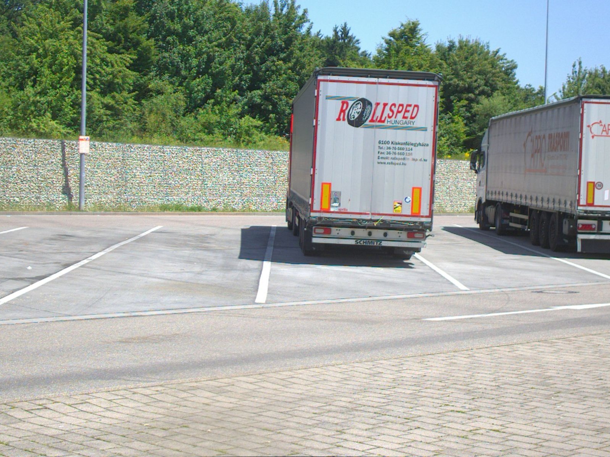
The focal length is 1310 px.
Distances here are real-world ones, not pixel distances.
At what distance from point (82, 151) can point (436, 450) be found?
42.4 meters

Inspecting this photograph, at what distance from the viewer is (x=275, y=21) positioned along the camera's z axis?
60.4 meters

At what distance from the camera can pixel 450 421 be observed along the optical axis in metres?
8.33

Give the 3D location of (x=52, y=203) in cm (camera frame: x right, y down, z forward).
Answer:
(-919, -88, 4734)

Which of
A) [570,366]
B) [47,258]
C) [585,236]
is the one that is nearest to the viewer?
[570,366]

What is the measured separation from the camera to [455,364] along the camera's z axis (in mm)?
10973

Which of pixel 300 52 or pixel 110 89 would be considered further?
pixel 300 52

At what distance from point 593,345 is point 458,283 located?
448 inches

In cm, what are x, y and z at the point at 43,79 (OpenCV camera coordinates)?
(-1035, -585, 5153)

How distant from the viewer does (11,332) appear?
1446cm

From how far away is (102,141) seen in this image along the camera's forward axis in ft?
157

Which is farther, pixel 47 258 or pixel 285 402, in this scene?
pixel 47 258

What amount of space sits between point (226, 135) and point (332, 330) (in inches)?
1613

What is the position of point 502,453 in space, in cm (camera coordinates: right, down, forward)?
(112, 126, 741)

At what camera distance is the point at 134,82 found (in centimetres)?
5305

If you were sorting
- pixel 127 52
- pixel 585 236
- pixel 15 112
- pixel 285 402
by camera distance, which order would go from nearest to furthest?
pixel 285 402
pixel 585 236
pixel 15 112
pixel 127 52

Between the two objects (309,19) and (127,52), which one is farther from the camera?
(309,19)

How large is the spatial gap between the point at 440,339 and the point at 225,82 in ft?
146

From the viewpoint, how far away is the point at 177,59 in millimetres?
55972

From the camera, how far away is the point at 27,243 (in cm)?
2908

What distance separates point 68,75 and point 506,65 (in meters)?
30.4

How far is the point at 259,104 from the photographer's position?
195 feet

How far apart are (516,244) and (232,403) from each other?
29102 millimetres
